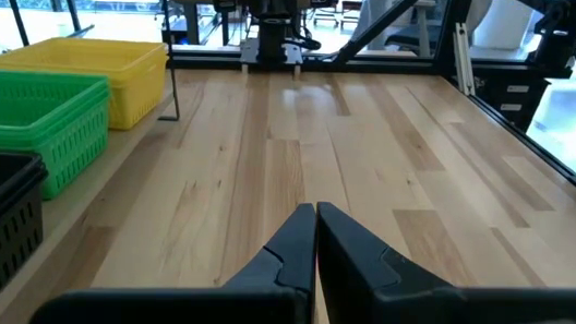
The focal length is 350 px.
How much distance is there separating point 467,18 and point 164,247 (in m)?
0.701

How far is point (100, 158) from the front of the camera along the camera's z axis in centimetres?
33.9

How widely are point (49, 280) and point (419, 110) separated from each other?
0.546 metres

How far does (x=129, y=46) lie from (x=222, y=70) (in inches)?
11.64

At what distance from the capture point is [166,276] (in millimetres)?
284

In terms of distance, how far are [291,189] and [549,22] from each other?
2.336 feet

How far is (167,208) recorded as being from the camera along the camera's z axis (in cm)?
35.3

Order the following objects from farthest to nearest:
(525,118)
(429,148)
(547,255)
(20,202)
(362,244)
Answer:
(525,118), (429,148), (547,255), (20,202), (362,244)

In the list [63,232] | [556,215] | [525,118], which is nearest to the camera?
[63,232]

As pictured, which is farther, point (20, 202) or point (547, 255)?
point (547, 255)

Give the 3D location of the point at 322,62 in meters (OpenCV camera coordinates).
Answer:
(0.072, -0.209, 0.741)

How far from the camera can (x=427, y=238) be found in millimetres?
336

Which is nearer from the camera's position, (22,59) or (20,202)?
(20,202)

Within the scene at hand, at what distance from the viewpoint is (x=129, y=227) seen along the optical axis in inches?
12.92

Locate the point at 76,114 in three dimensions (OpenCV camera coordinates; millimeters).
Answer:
(-171, -39, 280)

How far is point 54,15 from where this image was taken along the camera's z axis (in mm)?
3636

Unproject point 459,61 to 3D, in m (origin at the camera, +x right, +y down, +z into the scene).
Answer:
(0.337, -0.197, 0.693)

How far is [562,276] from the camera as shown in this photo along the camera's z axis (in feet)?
0.999

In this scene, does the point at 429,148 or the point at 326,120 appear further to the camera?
the point at 326,120

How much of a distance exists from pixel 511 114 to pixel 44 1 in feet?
14.451

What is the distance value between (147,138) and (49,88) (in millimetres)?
155

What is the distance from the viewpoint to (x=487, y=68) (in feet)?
2.471

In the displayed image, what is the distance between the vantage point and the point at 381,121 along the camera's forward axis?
1.796 feet
